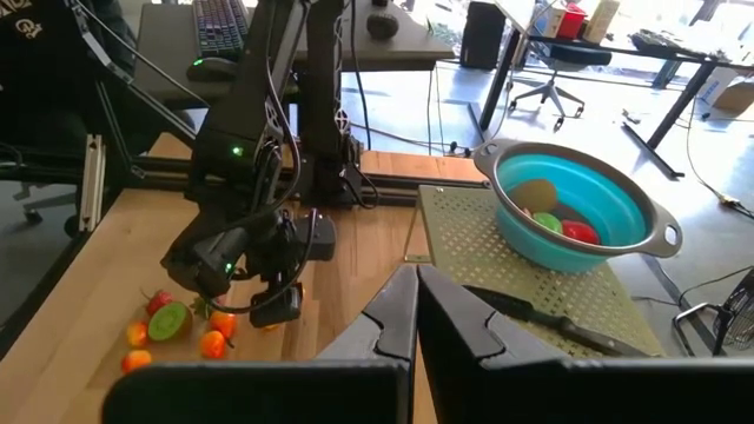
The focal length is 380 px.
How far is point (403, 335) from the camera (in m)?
0.065
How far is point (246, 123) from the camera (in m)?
0.351
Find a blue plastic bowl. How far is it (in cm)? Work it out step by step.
Location: (629, 222)
Endpoints: (501, 203), (669, 215)
Apparent size = sqrt((669 - 501)^2 + (215 - 203)^2) = 168 px
True size: about 19.8 cm
Depth = focal length * true size / apparent size = 380 * 19.8 / 168 = 44.8 cm
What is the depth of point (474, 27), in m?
3.362
